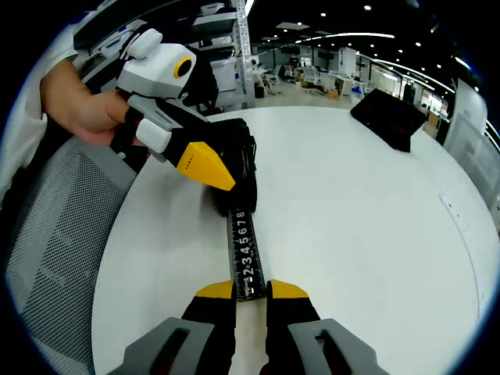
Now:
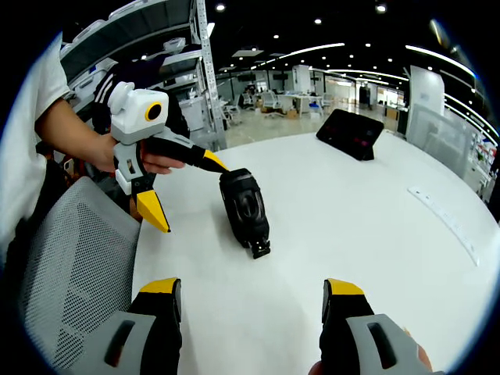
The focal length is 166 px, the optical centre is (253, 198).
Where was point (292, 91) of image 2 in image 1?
[336, 72]
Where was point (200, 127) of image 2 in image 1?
[231, 89]
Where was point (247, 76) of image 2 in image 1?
[291, 49]
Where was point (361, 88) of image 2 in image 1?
[406, 86]
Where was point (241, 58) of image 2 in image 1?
[285, 30]
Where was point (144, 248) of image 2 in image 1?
[131, 198]
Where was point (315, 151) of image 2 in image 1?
[346, 127]
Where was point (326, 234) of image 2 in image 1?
[332, 223]
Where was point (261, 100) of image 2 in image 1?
[302, 74]
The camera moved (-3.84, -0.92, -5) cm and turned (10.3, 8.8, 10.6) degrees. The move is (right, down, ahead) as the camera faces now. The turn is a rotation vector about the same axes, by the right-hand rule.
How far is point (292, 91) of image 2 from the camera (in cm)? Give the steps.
Match in image 1: (336, 72)
Lens distortion: too large to triangulate
Depth by eye ≈ 451.8 cm
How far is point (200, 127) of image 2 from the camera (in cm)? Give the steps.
Match in image 1: (231, 89)
Lens distortion: too large to triangulate
Depth by eye ≈ 112.8 cm
